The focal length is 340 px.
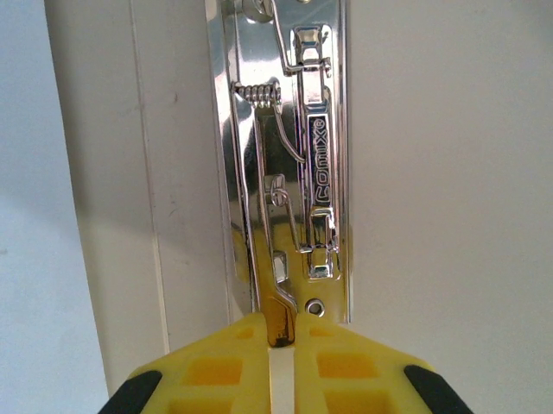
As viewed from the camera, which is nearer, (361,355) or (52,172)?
(361,355)

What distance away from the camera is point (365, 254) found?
3.93 inches

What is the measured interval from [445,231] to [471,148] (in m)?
0.03

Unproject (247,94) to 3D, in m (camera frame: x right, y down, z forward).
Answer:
(-0.007, -0.028, 0.084)

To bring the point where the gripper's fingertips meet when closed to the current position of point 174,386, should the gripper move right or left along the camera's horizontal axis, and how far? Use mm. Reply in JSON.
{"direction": "left", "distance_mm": 19}

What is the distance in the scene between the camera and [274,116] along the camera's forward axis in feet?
0.28

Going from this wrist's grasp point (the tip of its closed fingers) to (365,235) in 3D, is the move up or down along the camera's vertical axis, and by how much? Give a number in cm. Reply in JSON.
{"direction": "up", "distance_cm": 2.6}

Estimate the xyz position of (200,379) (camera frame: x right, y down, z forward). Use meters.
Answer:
(-0.015, 0.034, 0.066)

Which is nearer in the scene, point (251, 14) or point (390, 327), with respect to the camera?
point (251, 14)

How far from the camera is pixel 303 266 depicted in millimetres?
94

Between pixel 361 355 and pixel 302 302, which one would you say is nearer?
pixel 361 355

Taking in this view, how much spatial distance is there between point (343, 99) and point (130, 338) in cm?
9.2

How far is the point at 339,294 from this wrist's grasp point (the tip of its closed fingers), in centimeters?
1.9

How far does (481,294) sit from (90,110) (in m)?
0.13

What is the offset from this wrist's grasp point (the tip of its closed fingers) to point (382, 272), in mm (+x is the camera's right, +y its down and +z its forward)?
(30, -15, 7)

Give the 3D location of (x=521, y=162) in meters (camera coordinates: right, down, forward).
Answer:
(0.071, -0.013, 0.098)

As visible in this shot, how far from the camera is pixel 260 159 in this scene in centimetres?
8.7

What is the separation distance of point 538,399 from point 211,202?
12.2 centimetres

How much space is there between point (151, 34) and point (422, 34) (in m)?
0.07

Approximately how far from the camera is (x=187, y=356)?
69 mm

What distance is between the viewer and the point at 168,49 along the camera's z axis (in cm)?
9.0

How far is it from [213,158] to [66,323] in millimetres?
66

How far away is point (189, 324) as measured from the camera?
0.10 meters

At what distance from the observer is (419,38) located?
0.09 meters

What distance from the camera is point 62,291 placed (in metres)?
0.10
